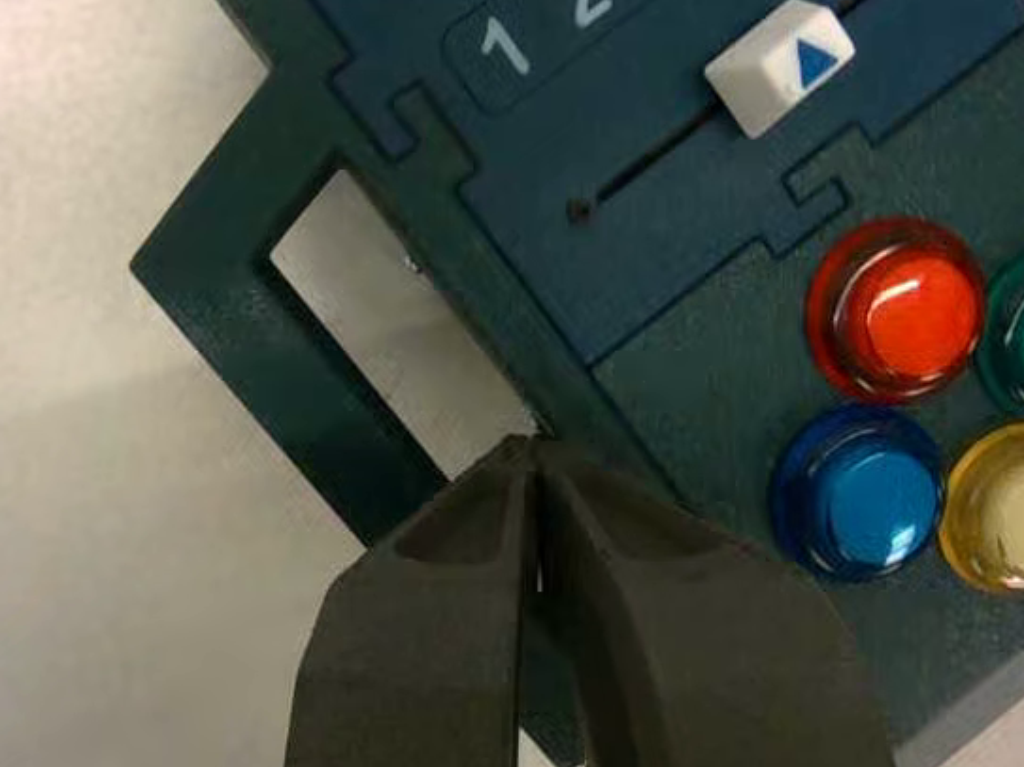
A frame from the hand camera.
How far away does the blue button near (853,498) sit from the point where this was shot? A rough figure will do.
0.13 metres
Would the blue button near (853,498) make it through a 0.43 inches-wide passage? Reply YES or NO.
NO
